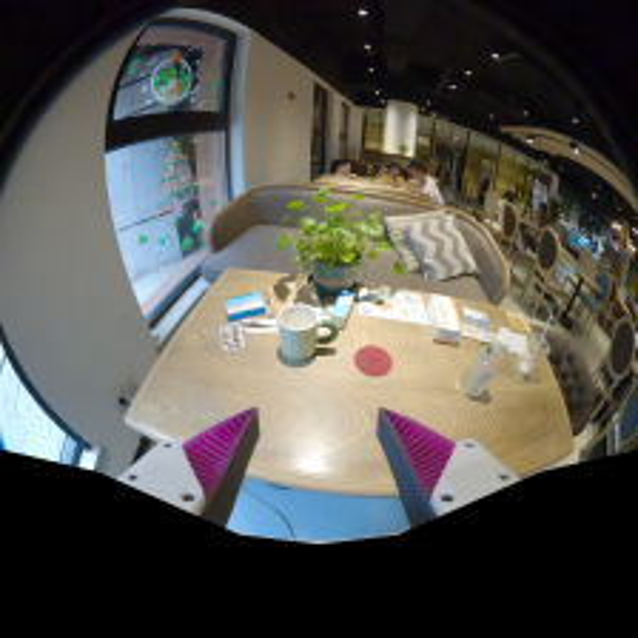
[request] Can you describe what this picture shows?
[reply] A two-fingered gripper faces a wooden table with a mug, a leafy plant and various small items in what looks like a café, with a sofa behind it.
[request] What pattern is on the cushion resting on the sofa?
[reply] The cushion has a grey and white zigzag pattern.
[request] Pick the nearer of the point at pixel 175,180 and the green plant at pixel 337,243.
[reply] the green plant
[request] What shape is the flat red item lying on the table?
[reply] Round
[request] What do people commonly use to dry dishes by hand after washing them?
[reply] A dish towel
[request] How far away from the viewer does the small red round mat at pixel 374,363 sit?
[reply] 0.550 metres
